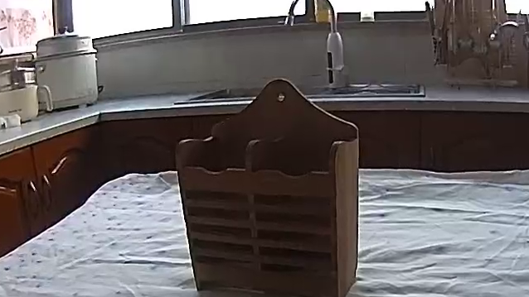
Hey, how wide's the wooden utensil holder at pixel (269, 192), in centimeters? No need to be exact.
16 cm.

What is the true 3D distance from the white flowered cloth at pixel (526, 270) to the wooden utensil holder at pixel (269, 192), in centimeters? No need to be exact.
26 cm.

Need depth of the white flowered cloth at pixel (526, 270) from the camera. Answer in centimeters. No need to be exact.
46 cm.

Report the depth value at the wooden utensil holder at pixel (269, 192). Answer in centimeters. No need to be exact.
41 cm.

